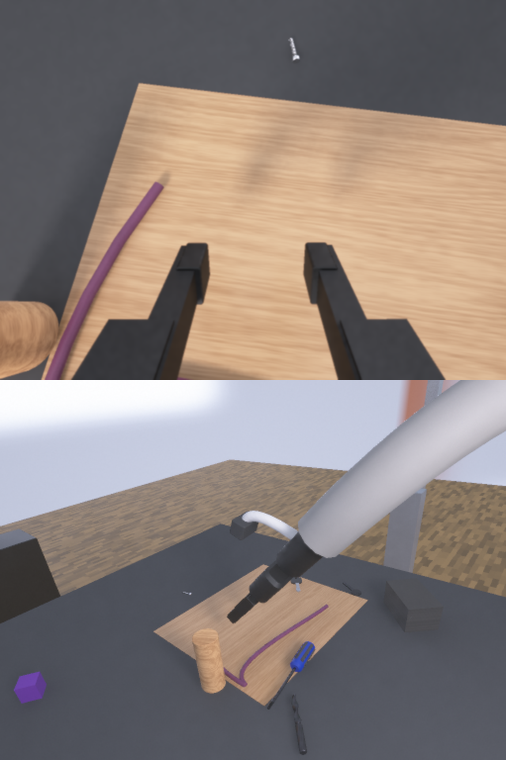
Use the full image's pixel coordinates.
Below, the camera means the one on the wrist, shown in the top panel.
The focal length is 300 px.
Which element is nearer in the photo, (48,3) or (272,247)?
(272,247)

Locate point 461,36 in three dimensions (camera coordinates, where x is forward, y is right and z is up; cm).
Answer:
(24.1, 16.9, 12.4)

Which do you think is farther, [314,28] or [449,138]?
[314,28]

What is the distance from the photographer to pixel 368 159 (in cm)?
19.8

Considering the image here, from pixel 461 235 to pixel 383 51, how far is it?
0.484 ft

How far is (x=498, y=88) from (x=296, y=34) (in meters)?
0.158

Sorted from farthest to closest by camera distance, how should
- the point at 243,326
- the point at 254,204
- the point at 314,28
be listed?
1. the point at 314,28
2. the point at 254,204
3. the point at 243,326

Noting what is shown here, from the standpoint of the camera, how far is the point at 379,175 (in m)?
0.194

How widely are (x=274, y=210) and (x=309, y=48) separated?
0.136 metres

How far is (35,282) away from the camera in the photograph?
166 millimetres

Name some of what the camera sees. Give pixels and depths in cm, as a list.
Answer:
- bolt [295, 57]: 22.2 cm

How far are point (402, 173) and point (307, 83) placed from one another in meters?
0.093

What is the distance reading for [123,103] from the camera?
0.691 feet

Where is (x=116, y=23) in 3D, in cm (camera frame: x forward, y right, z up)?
(23.8, -10.9, 13.3)

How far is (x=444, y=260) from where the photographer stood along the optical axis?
0.175m

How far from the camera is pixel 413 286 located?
170 mm

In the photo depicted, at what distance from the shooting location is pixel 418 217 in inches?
7.26

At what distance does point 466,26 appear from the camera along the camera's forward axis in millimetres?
245
